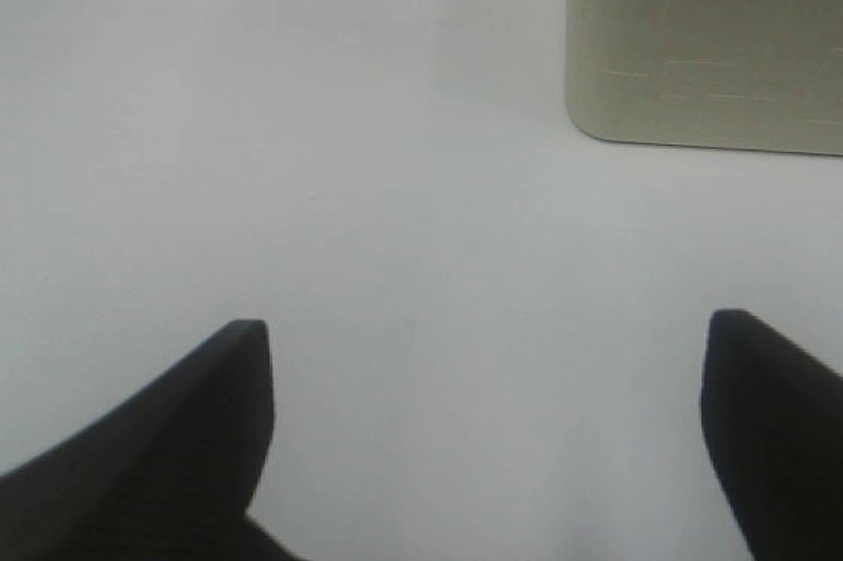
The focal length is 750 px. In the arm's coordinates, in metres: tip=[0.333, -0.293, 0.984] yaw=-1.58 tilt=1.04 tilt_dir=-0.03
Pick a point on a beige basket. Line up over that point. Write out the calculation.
Beige basket: at (751, 33)
Going straight down, the gripper lands: below the image
Error right in the image ≈ 0.148 m
Error up in the image ≈ 0.243 m
Image right, in the arm's axes = (cos(yaw), sin(yaw)) = (cos(-1.58), sin(-1.58)) = (-0.009, -1.000)
Image up, in the arm's axes = (-sin(yaw), cos(yaw)) = (1.000, -0.009)
Move = error right × image right + error up × image up = 0.148 × (-0.009, -1.000) + 0.243 × (1.000, -0.009) = (0.242, -0.150) m
Goal = tip + move = (0.333, -0.293) + (0.242, -0.150) = (0.575, -0.443) m
Length of the move = √(0.242² + (-0.150)²) = 0.285 m
Already lined up (within 0.02 m)? 0.285 ≥ 0.02, so no
